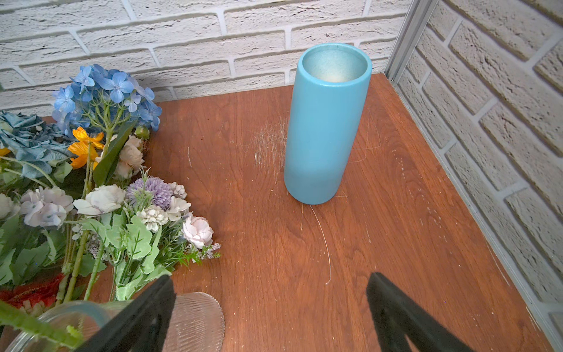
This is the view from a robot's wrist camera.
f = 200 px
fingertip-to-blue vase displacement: 2 in right, then 2 in up, then 6 in forward.
